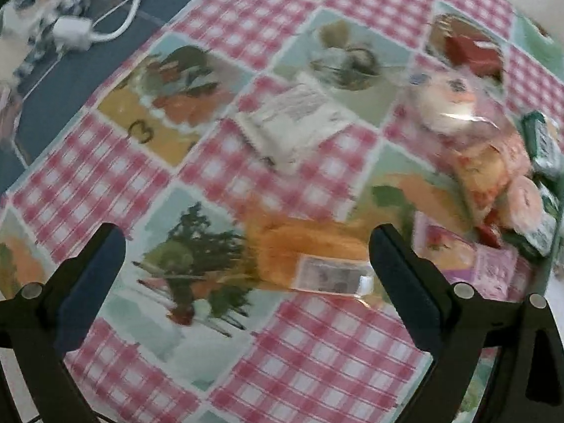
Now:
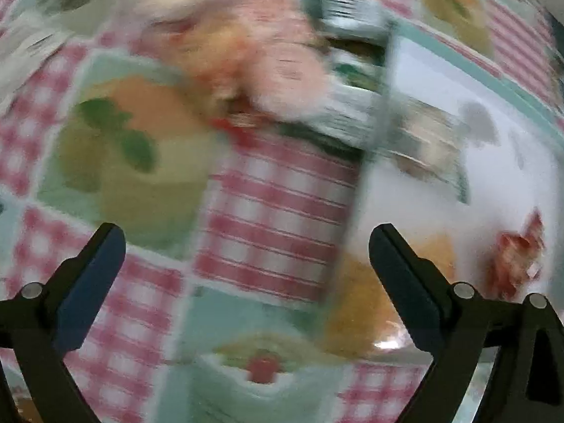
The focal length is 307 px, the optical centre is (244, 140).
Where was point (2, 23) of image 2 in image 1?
[266, 72]
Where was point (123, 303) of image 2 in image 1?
[383, 358]
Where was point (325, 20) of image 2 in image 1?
[535, 159]
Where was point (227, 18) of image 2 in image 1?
[498, 152]
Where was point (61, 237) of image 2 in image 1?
[341, 304]
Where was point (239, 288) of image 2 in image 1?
hidden
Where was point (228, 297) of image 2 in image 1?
hidden
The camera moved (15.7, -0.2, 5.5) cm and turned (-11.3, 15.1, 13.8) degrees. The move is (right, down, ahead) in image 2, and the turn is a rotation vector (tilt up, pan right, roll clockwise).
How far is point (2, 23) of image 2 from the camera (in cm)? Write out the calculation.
Same point in image 1: (266, 72)
Lens distortion: too large to triangulate
Depth by eye ~ 21.2 cm
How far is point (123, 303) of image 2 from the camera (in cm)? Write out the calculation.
Same point in image 1: (383, 358)
Lens distortion: too large to triangulate
Depth by eye ~ 16.0 cm
